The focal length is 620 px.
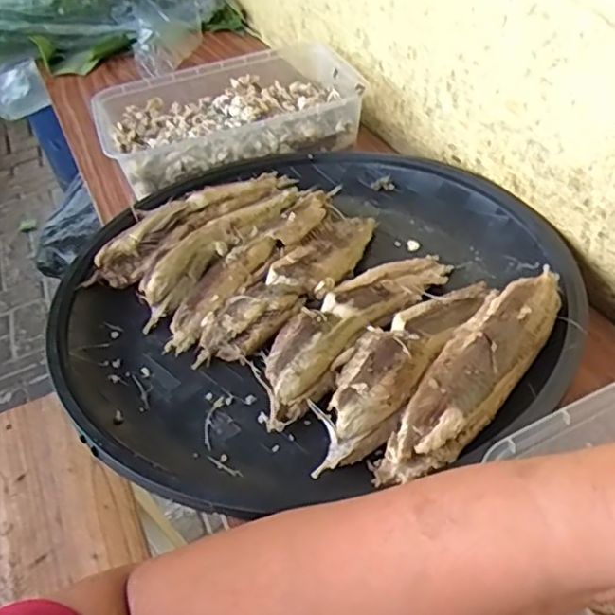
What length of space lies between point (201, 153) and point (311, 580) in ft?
1.424

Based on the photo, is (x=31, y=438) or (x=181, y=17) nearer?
(x=31, y=438)

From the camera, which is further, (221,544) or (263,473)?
(263,473)

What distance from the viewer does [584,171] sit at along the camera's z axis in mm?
436

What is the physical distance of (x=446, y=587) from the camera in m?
0.219

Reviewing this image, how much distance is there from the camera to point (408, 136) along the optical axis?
63.2cm

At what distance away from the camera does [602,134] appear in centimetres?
40.8

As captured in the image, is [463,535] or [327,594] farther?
[327,594]

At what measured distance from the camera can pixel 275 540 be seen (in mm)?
271

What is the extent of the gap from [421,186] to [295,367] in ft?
0.836

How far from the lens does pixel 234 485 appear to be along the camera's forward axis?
1.161 feet

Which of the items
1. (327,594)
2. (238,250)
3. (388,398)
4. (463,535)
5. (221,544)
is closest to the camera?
(463,535)

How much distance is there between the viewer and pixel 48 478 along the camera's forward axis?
2.534ft

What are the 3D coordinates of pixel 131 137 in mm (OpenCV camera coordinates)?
(-179, -173, 634)

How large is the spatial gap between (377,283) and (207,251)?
0.134 metres

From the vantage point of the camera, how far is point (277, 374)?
38.8 cm

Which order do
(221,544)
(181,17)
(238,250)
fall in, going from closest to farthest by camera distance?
(221,544) → (238,250) → (181,17)

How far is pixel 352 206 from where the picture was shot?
1.825ft

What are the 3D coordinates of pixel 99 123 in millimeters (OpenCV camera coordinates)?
(-201, -178, 604)

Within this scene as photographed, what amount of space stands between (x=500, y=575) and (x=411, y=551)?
32 mm

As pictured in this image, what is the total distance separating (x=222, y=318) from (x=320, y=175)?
21.0 cm

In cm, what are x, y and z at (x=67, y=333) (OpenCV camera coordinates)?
(-17.1, 1.8, 44.5)

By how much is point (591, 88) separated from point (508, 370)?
0.195 m
